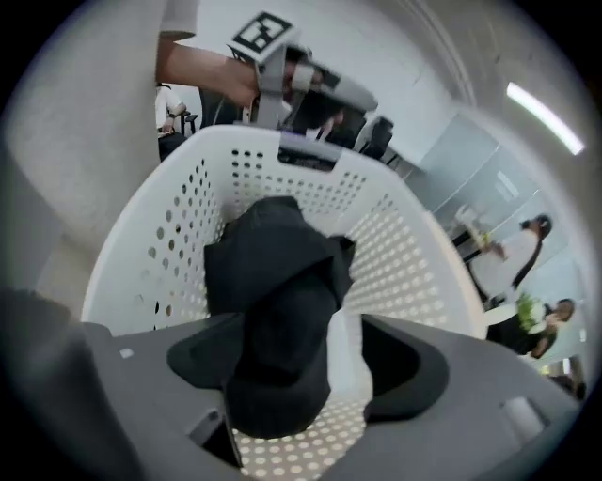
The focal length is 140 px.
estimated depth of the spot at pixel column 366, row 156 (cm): 216
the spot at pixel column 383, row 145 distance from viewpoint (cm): 203
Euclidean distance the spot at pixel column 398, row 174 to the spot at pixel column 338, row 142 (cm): 197
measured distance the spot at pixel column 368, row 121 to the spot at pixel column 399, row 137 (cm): 81
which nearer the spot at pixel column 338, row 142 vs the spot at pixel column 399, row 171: spot at pixel column 338, row 142
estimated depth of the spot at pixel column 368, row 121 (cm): 175
